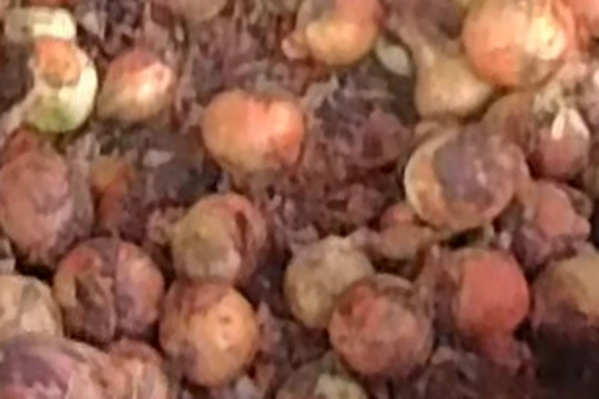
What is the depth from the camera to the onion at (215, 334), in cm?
94.7
